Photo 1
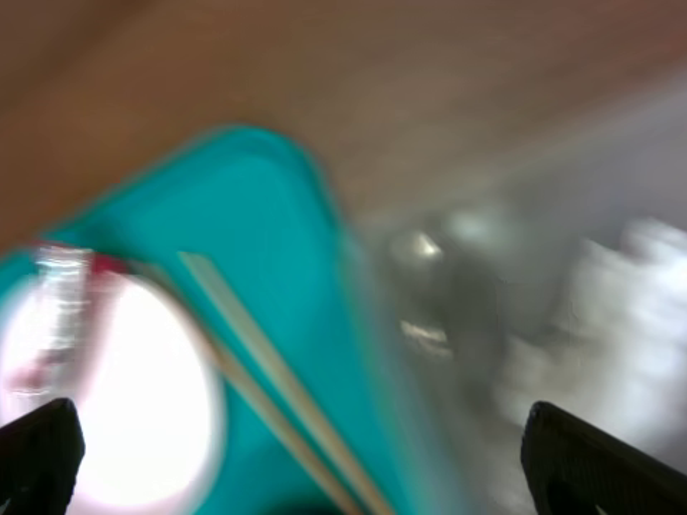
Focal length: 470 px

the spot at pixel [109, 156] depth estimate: 30 cm.
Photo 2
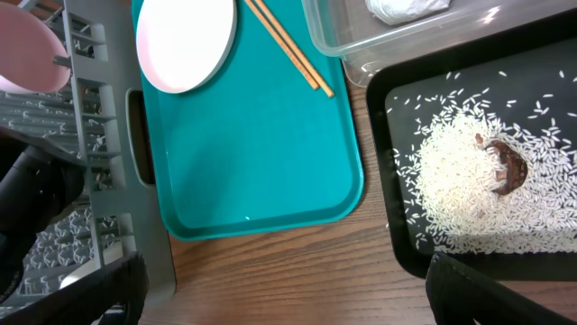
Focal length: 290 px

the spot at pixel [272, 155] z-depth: 36 cm.
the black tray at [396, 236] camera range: 28 cm.
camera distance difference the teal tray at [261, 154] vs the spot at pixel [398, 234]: 8 cm.
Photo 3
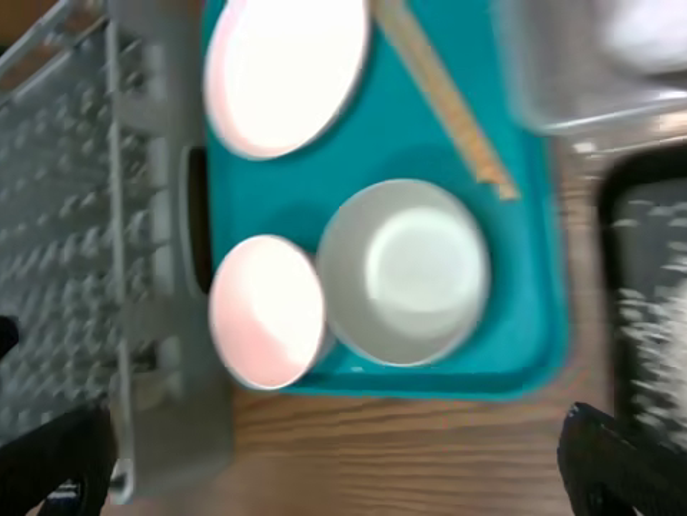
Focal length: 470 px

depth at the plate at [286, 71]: 42 cm.
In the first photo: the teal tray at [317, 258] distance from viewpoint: 28 cm.
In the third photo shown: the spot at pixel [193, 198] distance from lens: 46 cm.
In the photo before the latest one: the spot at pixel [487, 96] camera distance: 25 cm.
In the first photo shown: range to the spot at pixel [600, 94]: 25 cm.
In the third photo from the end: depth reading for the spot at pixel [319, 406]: 28 cm.
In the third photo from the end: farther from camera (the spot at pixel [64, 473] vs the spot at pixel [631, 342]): The spot at pixel [631, 342].
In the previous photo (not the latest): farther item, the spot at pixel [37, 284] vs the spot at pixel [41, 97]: The spot at pixel [37, 284].
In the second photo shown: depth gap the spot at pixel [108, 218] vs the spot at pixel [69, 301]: 32 cm.
